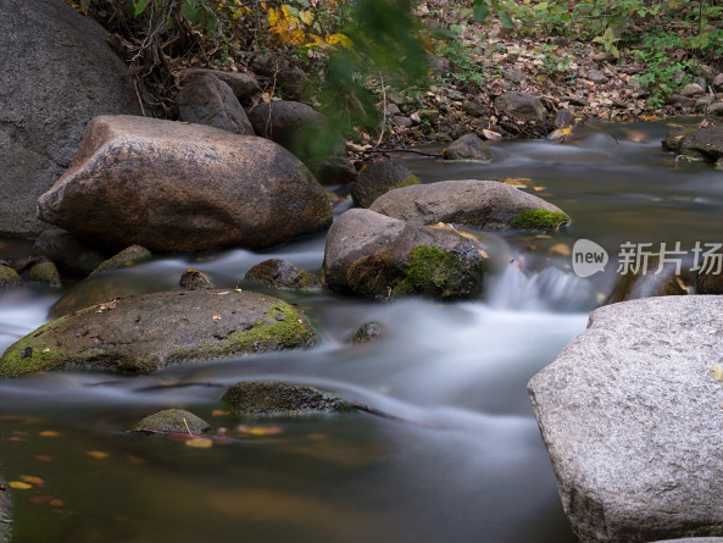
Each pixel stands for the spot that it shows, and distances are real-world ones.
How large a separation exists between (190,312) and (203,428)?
1139 millimetres

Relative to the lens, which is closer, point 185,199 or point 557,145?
point 185,199

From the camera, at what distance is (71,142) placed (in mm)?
6899

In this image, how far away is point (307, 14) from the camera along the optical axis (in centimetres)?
579

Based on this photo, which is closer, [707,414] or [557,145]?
[707,414]

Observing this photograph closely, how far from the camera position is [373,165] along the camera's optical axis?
724 cm

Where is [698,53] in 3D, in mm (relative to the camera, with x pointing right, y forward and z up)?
(5546, 12691, 3598)

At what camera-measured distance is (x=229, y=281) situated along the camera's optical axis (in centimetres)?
568

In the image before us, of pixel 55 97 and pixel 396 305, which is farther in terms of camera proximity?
pixel 55 97

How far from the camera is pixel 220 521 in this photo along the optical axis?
9.34 ft

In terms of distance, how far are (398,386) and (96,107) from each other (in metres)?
4.42

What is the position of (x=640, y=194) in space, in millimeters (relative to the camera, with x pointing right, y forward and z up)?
(2630, 7274, 725)

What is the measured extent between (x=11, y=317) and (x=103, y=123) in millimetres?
1735

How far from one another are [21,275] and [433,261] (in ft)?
10.5

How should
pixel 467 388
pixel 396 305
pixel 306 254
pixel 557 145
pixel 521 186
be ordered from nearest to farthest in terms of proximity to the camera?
pixel 467 388
pixel 396 305
pixel 306 254
pixel 521 186
pixel 557 145

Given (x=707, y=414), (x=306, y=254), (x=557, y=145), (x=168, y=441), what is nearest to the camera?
(x=707, y=414)

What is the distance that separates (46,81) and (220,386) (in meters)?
4.10

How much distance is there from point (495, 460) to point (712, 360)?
41.6 inches

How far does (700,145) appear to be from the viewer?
8432 millimetres

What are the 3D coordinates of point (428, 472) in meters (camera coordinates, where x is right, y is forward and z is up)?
(0.29, 3.37, -0.87)

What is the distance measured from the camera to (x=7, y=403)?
3.97 metres

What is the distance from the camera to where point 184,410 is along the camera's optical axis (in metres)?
3.70

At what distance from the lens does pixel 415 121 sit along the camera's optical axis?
10.00 m
